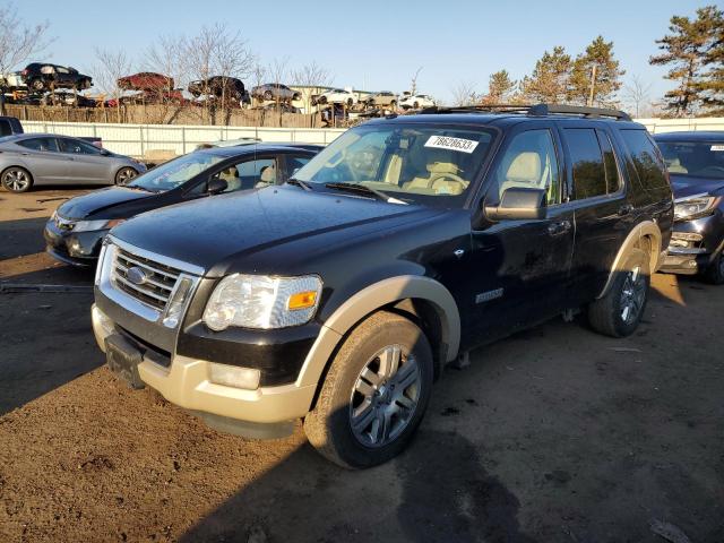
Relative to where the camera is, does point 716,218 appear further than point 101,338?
Yes

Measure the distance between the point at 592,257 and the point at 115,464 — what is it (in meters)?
3.65

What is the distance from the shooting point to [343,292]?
2.64 meters

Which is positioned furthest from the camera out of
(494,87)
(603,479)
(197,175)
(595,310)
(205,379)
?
(494,87)

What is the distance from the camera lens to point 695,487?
9.75ft

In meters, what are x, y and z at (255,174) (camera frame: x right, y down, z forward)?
(-1.32, -1.19, 6.76)

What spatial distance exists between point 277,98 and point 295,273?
30727 millimetres

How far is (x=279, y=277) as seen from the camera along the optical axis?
2.49m

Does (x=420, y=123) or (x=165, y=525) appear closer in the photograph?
(x=165, y=525)

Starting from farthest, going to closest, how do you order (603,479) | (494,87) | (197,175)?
(494,87) → (197,175) → (603,479)

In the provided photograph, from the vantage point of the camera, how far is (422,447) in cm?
326

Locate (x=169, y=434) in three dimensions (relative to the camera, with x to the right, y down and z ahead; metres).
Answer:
(-1.16, 0.99, 3.31)

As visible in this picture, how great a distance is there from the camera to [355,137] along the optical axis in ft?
14.5

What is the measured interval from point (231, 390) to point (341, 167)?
7.02ft

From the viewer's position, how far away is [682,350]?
4910 millimetres

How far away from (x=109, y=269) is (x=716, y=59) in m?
49.4

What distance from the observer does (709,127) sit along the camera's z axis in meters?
25.1

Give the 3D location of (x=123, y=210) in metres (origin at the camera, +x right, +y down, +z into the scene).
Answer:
(-2.63, -0.67, 6.05)

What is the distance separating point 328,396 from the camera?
269 centimetres

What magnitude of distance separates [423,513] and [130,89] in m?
34.4

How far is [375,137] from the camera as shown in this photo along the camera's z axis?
13.9 ft

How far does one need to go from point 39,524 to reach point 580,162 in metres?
4.13
